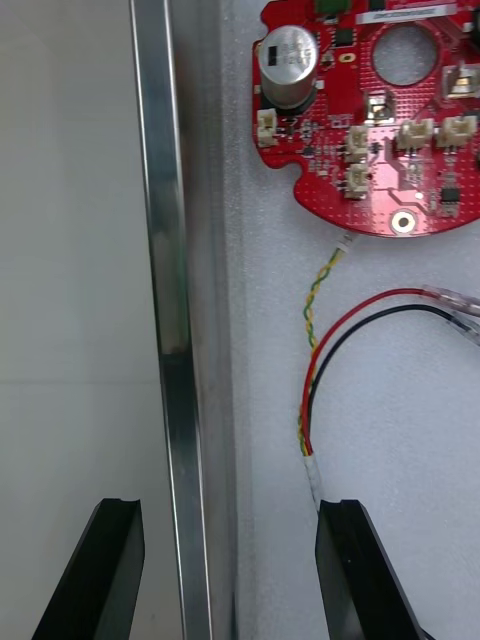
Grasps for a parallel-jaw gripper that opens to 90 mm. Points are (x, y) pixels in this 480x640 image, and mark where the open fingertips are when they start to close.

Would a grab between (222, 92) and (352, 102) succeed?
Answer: Yes

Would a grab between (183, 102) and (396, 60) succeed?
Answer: No

